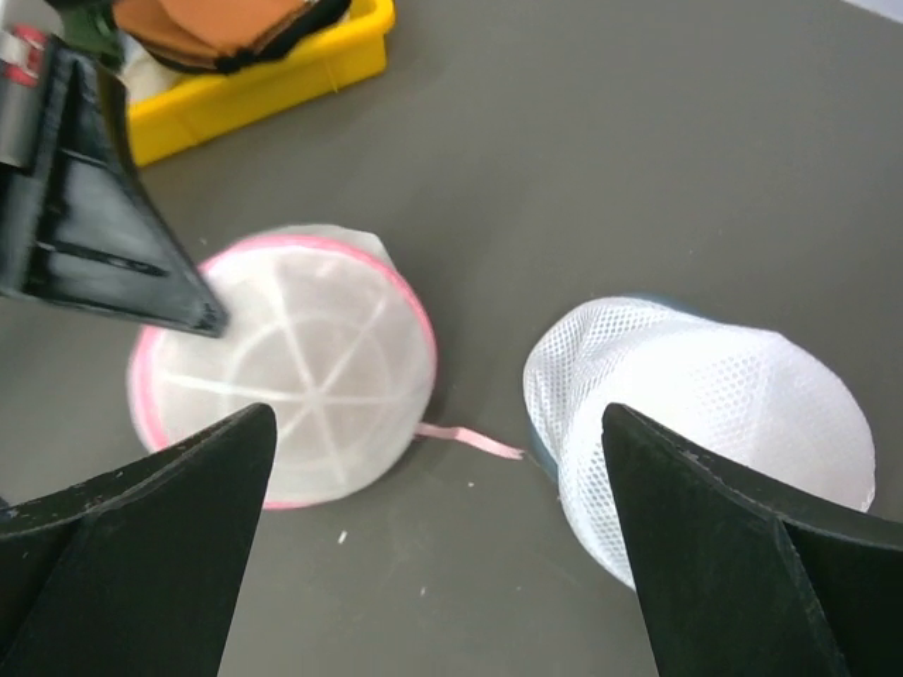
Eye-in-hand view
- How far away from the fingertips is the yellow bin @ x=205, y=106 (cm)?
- 38.4cm.
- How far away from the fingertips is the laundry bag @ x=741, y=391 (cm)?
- 18.4cm.
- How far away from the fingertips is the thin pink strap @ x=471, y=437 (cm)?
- 22.7cm.
